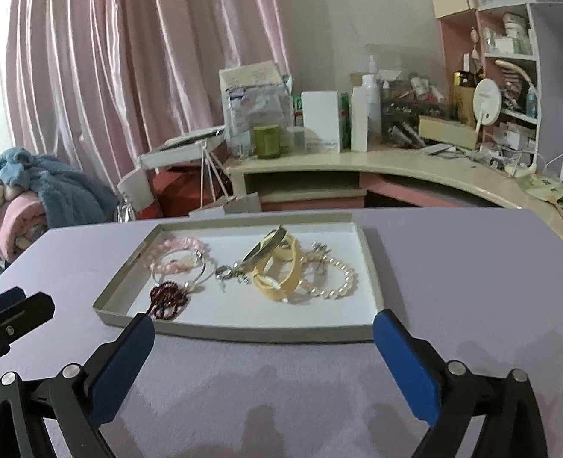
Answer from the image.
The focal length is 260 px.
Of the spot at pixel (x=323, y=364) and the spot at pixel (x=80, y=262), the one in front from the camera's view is the spot at pixel (x=323, y=364).
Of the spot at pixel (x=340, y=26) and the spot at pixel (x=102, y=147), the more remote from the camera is the spot at pixel (x=102, y=147).
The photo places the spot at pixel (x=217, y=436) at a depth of 143 mm.
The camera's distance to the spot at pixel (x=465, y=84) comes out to 741 mm.
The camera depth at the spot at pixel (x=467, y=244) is 304 mm.
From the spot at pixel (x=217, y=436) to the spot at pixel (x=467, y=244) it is 371 mm.
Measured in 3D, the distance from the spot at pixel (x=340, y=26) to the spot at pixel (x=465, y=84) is 550 mm.
